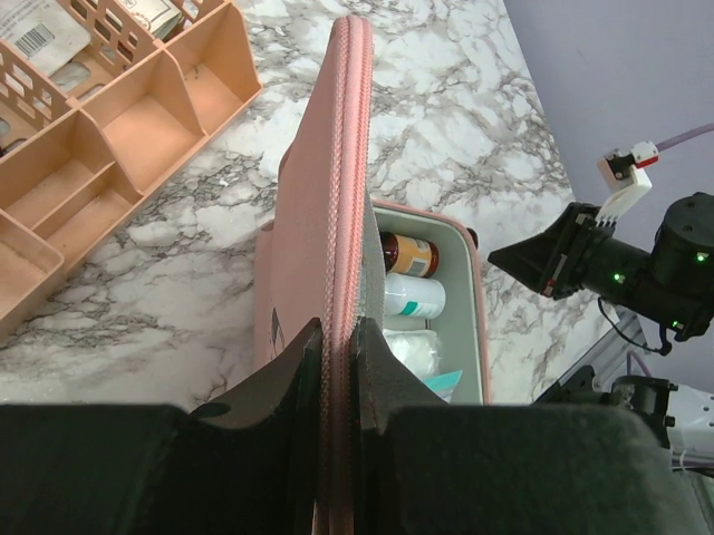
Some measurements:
What is the depth value of the spot at pixel [293, 112], in cm? Leave out the unit.
=> 48.2
Give me the depth of the spot at pixel [675, 191]. [cm] Leave out the unit.
=> 71.7
How far does the spot at pixel [615, 323] lie from the point of view of this shot, in cm? Leave out the unit.
=> 80.3
How far from the camera would you say the spot at pixel [77, 339] is, in cm? Leave out the unit.
=> 32.9
Give me the range from the camera to the spot at pixel [181, 91]. [cm] Leave out the unit.
=> 34.5
Tell me how far into the scene the spot at pixel [335, 506] sits, measured from the camera. [cm] Leave out the unit.
=> 11.5
what's the real distance the spot at pixel [335, 506] to the spot at pixel [550, 376]
[cm] Leave out the unit.
=> 62.8
How far does the spot at pixel [550, 376] lie from the point of view of this shot, in cm? Leave out the unit.
=> 66.1
